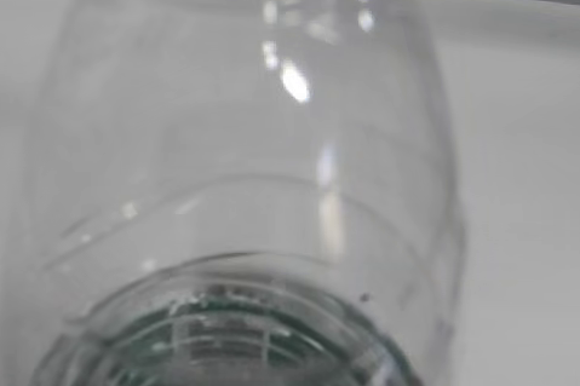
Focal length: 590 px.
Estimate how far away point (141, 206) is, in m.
0.272
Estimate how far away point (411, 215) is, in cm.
26.7
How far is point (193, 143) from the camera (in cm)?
31.5
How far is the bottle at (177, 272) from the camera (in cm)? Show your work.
Actual size ≈ 17.9 cm
Opposite edges: (6, 272), (459, 272)
Size in pixels = 459 − 6 = 453 px
Distance = focal length × actual size ÷ size in pixels = 590 × 17.9 ÷ 453 = 23.3 cm
